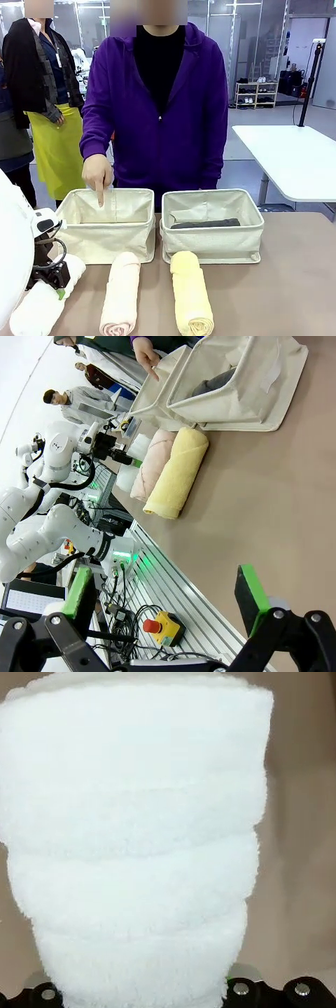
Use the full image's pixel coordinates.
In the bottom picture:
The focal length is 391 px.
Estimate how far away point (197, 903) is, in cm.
8.2
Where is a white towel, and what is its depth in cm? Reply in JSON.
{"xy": [131, 863], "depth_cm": 7.8}
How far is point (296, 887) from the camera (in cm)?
20.0
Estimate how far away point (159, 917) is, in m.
0.081
